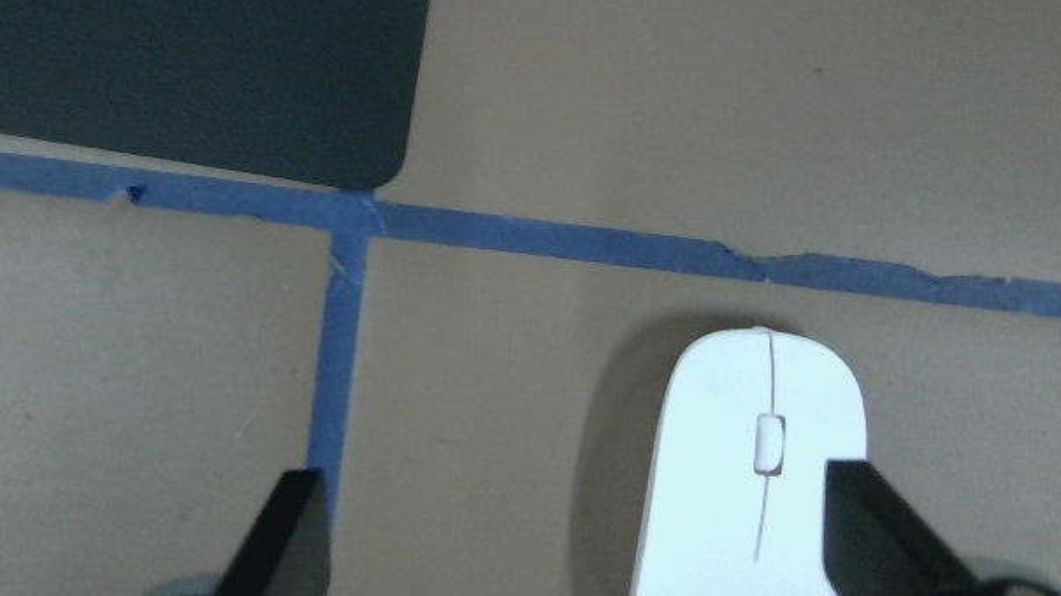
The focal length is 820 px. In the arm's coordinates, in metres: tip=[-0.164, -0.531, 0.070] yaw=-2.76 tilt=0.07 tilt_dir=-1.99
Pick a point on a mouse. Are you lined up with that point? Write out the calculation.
Mouse: pixel (761, 407)
Going straight down, the gripper lands at: (539, 378)
Gap right in the picture ≈ 0.056 m
Gap up in the picture ≈ -0.004 m
Picture right, in the arm's axes = (cos(yaw), sin(yaw)) = (cos(-2.76), sin(-2.76)) = (-0.928, -0.372)
Picture up, in the arm's axes = (-sin(yaw), cos(yaw)) = (0.372, -0.928)
Move = gap right × picture right + gap up × picture up = 0.056 × (-0.928, -0.372) + (-0.004) × (0.372, -0.928) = (-0.053, -0.017) m
Target = tip + move = (-0.164, -0.531) + (-0.053, -0.017) = (-0.217, -0.548) m
Distance to move = √((-0.053)² + (-0.017)²) = 0.056 m
Lined up (within 0.02 m)? 0.056 ≥ 0.02, so no
